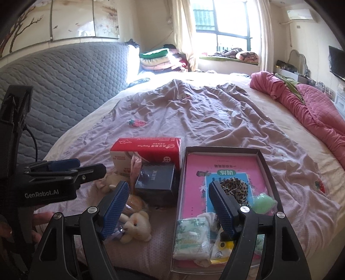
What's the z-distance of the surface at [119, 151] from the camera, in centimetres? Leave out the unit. 30.6
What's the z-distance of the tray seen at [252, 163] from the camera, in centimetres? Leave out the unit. 32.1
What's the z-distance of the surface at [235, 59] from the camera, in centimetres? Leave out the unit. 216.2
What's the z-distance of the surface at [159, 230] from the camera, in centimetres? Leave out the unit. 22.7
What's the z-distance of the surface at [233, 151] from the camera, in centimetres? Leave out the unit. 34.6
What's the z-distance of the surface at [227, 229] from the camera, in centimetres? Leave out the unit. 7.0
